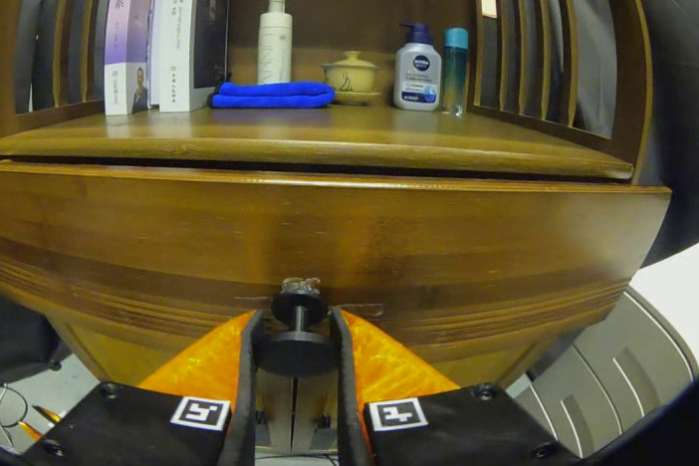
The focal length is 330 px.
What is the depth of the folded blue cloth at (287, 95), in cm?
36.3
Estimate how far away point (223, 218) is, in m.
0.15
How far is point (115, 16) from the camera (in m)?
0.26
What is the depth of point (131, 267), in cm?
16.5
